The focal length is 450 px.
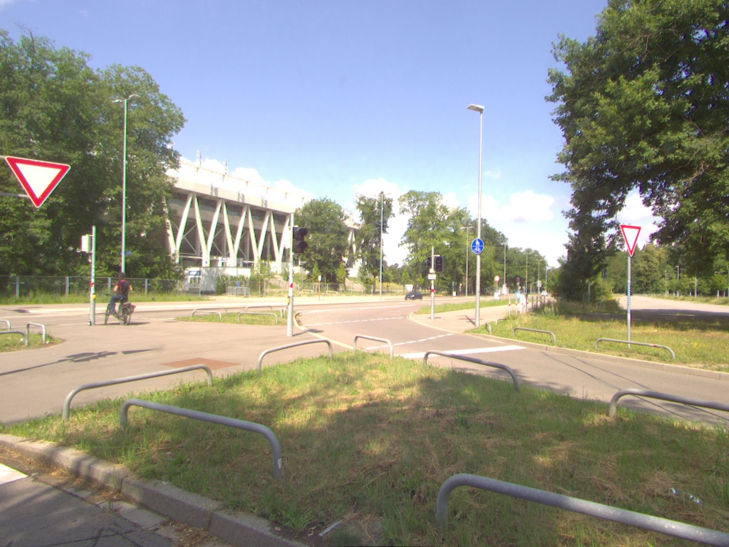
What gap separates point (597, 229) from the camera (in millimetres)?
17797

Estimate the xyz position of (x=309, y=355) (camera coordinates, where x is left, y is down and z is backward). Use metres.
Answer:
(1.13, 1.65, -9.37)

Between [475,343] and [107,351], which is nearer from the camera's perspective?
[107,351]

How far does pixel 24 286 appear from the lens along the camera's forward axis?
37340mm

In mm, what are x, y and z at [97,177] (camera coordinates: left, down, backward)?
(24661, -8579, -42767)

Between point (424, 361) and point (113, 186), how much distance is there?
44.0 m

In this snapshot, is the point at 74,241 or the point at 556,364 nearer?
the point at 556,364

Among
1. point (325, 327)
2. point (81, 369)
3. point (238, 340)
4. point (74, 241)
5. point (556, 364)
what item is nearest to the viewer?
point (81, 369)

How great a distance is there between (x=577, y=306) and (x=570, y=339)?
20.5 metres

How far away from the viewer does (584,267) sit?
31.4 meters

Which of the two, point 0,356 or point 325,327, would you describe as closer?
point 0,356

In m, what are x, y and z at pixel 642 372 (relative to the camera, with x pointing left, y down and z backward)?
(-5.46, 1.87, -8.53)

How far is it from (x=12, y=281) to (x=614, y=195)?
1759 inches

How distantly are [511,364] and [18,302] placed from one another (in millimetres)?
37559

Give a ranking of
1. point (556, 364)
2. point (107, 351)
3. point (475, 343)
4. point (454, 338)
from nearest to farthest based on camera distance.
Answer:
point (556, 364)
point (107, 351)
point (475, 343)
point (454, 338)

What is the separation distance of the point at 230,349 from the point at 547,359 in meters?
7.19

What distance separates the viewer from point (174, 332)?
13.6 meters

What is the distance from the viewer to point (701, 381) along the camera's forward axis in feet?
25.3

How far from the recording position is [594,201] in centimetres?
1823

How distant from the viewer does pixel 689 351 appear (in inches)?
410

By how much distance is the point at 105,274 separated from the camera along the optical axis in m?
43.4

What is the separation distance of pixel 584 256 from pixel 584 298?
9.77 ft

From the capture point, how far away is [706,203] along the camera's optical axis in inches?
570
